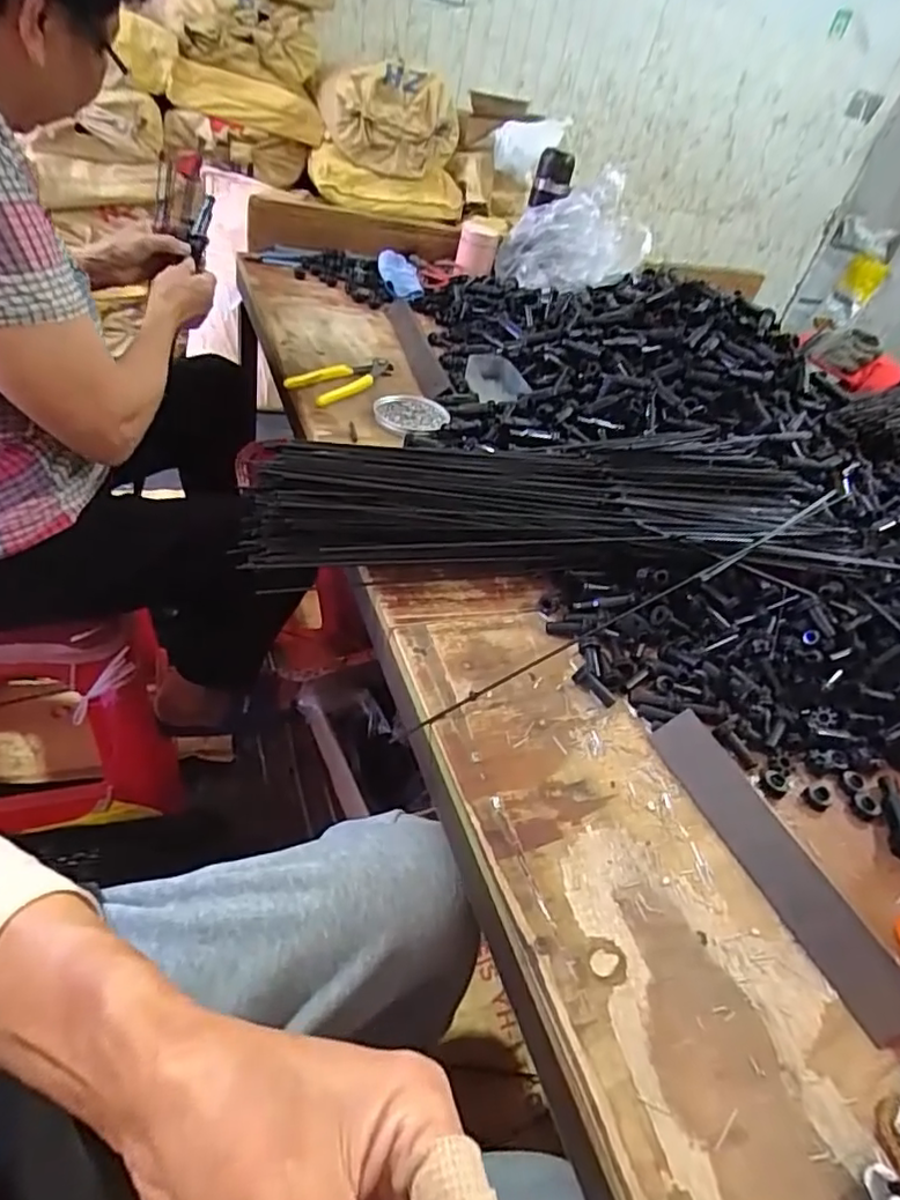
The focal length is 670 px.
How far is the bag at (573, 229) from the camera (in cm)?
113.8
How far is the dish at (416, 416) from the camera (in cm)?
81.8
